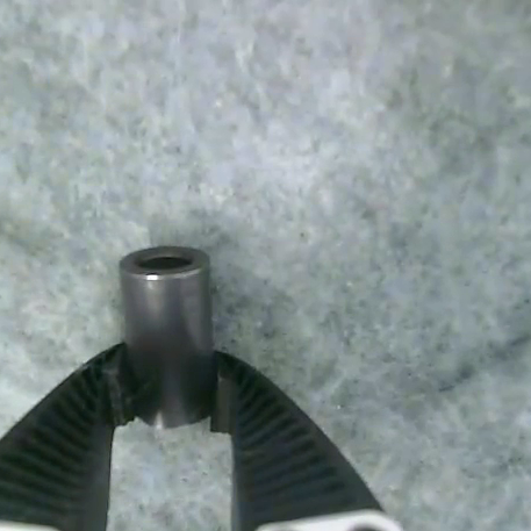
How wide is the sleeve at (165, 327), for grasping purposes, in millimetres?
18 mm
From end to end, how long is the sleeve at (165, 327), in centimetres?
4 cm
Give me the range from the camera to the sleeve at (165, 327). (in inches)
4 in
